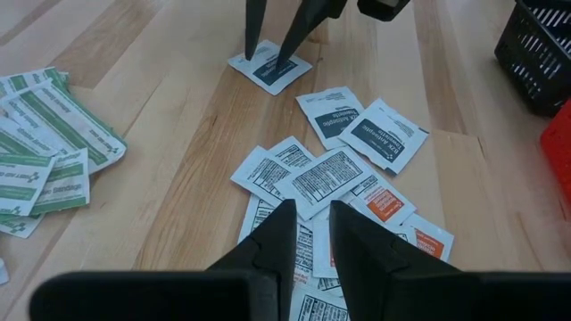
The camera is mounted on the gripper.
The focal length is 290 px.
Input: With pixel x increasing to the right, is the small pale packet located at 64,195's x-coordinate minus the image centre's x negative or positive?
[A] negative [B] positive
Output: A
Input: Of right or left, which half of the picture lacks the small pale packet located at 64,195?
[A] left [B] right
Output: B
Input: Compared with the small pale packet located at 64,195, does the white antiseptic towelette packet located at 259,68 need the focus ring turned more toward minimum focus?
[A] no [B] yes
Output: A
